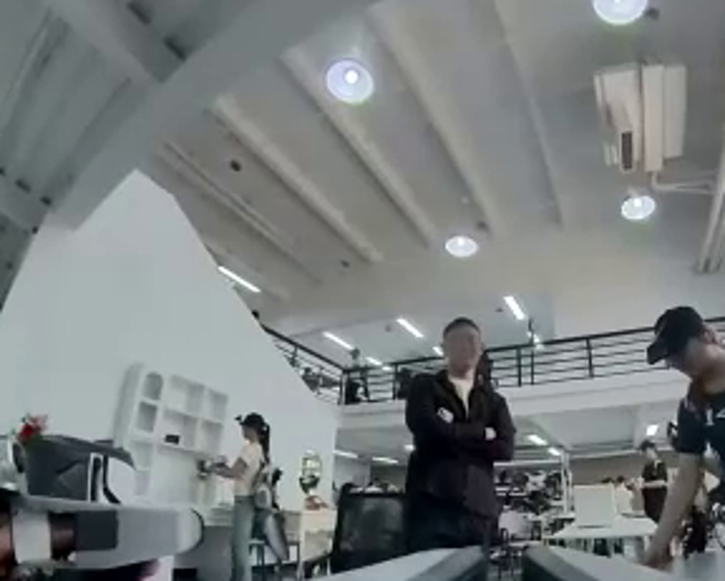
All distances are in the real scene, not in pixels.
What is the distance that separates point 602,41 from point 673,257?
141.34 inches

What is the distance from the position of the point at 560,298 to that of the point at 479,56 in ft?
12.955

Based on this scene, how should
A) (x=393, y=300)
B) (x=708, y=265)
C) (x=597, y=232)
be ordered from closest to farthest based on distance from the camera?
1. (x=708, y=265)
2. (x=597, y=232)
3. (x=393, y=300)

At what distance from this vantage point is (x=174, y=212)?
13.417ft

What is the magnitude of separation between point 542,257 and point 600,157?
7.104 ft

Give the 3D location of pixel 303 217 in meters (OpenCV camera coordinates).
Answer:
(-1.085, -1.318, 7.346)

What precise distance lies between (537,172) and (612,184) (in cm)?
121.2

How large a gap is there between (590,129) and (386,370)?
18.884 ft

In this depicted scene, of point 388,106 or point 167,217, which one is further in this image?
point 388,106

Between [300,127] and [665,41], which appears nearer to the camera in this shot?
[665,41]

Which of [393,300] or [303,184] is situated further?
[393,300]

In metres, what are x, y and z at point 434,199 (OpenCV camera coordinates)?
(1.192, -1.608, 6.722)

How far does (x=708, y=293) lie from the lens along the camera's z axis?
165.83 inches

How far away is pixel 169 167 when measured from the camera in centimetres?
666.5

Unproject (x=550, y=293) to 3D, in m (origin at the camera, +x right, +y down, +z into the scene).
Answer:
(3.178, -0.035, 6.082)

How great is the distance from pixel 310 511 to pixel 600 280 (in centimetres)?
552.5

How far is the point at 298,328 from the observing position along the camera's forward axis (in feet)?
29.725

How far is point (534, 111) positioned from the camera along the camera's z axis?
4.578 meters

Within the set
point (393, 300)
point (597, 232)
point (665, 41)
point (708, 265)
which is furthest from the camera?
point (393, 300)

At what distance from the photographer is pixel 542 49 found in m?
3.935

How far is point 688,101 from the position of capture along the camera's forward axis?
3496 mm

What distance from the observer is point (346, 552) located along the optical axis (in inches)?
65.57

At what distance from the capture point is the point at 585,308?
550.6 centimetres
